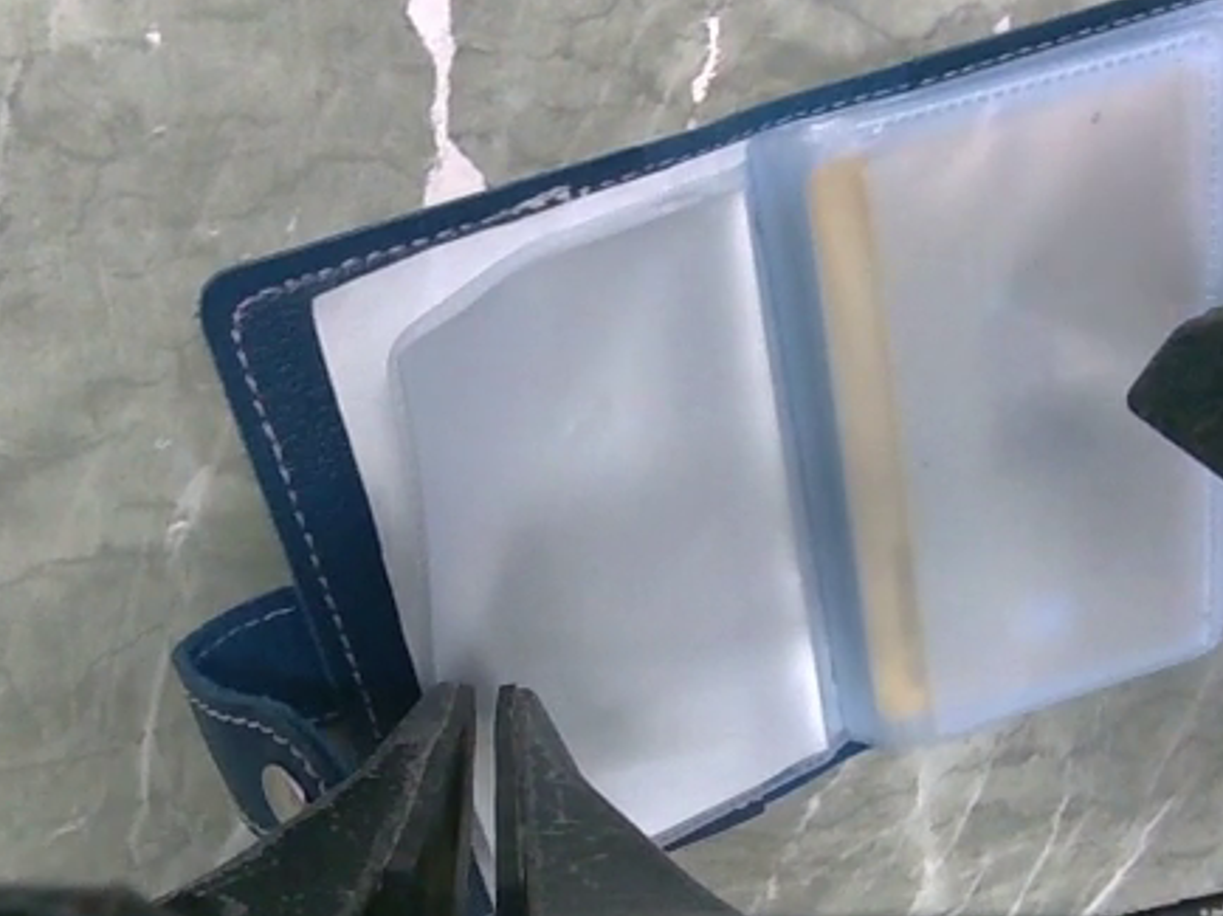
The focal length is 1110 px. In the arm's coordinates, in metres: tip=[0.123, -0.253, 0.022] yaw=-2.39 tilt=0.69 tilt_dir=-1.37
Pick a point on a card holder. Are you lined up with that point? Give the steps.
Card holder: pixel (728, 435)
Spot straight below the gripper: (498, 684)
Error right in the picture ≈ 0.031 m
Error up in the picture ≈ 0.036 m
Picture right, in the arm's axes = (cos(yaw), sin(yaw)) = (cos(-2.39), sin(-2.39)) = (-0.731, -0.683)
Picture up, in the arm's axes = (-sin(yaw), cos(yaw)) = (0.683, -0.731)
Move = error right × picture right + error up × picture up = 0.031 × (-0.731, -0.683) + 0.036 × (0.683, -0.731) = (0.002, -0.047) m
Goal = tip + move = (0.123, -0.253) + (0.002, -0.047) = (0.125, -0.300) m
Distance to move = √(0.002² + (-0.047)²) = 0.047 m
Lined up (within 0.02 m)? 0.047 ≥ 0.02, so no
